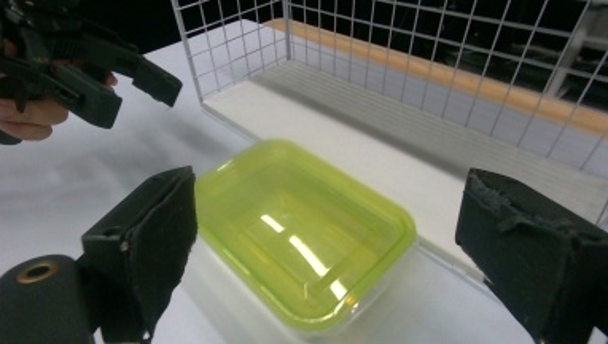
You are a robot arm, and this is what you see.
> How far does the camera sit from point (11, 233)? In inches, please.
11.6 in.
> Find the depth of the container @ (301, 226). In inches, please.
11.2 in.
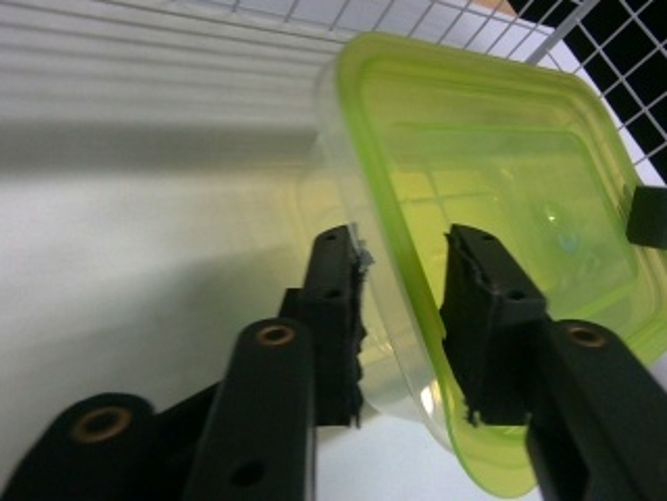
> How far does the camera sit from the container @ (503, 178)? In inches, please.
7.0 in.
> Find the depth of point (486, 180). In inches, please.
6.9 in.
